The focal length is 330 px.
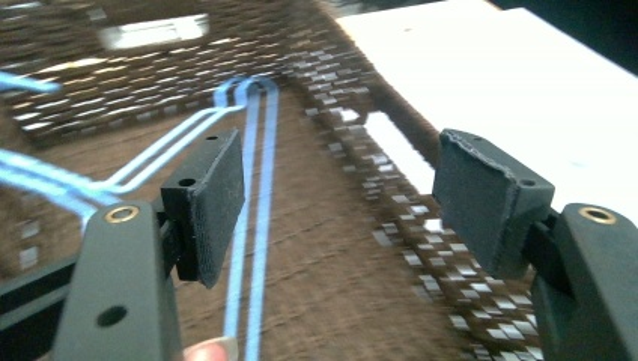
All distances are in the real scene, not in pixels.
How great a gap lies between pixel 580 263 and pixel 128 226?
91 mm

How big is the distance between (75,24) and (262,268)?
230 mm

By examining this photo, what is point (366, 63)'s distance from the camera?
0.243 m

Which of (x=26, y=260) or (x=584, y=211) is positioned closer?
(x=584, y=211)

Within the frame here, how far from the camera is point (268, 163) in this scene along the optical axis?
303mm

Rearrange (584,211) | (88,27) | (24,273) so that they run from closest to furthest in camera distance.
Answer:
1. (584,211)
2. (24,273)
3. (88,27)

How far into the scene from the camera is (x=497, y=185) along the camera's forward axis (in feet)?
0.278

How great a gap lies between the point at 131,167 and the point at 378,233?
219 millimetres

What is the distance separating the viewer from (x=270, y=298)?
231 mm

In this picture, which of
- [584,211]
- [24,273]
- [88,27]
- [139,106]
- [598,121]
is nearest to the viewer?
[584,211]

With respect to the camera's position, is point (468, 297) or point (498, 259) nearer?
point (498, 259)

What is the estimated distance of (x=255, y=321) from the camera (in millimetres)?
220

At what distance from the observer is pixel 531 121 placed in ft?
1.347

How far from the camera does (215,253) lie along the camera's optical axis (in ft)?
0.288

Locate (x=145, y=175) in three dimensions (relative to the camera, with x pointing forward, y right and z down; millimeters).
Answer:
(277, -147, -4)

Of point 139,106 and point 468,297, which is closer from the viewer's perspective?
point 468,297

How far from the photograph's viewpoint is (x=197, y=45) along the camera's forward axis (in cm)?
30.0

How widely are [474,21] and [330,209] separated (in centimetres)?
49.2

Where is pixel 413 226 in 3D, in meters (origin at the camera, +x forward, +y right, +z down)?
(0.243, 0.071, 0.035)

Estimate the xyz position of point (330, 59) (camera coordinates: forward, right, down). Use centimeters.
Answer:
(28.3, 1.1, -10.5)

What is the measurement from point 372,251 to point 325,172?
87 millimetres

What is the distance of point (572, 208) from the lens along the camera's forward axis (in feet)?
0.242

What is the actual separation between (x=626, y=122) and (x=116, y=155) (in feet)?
2.032
